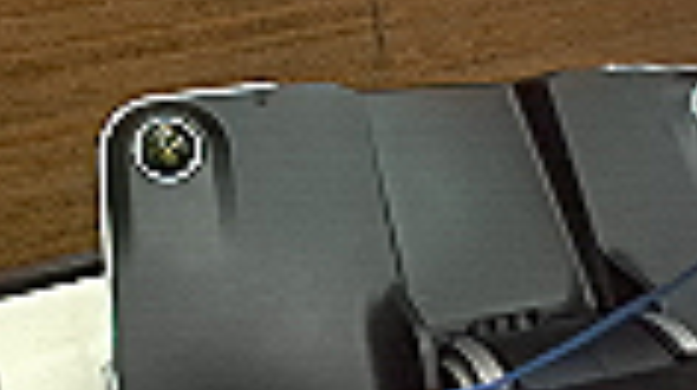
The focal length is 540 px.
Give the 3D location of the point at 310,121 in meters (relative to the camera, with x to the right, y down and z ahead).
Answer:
(-0.034, -0.065, 0.479)

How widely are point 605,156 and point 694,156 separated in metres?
0.10

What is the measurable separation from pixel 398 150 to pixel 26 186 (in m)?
0.48

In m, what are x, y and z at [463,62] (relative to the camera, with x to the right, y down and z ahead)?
(0.176, -0.204, 0.829)

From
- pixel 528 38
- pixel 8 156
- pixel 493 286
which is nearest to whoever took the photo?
pixel 493 286

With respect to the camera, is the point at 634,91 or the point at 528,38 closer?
the point at 634,91

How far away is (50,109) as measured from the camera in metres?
0.69

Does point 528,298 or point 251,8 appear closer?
point 528,298

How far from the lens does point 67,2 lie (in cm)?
72.9

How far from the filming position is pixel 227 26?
756 mm

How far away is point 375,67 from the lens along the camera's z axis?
79.6 centimetres

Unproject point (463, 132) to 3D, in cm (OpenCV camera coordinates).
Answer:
(11.6, -6.2, 54.3)

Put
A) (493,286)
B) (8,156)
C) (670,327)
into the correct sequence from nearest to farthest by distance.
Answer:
1. (670,327)
2. (493,286)
3. (8,156)

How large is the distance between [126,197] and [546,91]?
40.7cm

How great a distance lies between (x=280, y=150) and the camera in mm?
466

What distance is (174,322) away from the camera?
40.9 centimetres

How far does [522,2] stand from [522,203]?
49.3 centimetres

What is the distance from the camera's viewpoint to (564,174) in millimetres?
524

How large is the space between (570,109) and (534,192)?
0.295ft

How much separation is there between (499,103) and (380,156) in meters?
0.15

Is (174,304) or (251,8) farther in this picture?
(251,8)

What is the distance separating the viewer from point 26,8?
2.337ft

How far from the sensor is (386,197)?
1.618ft
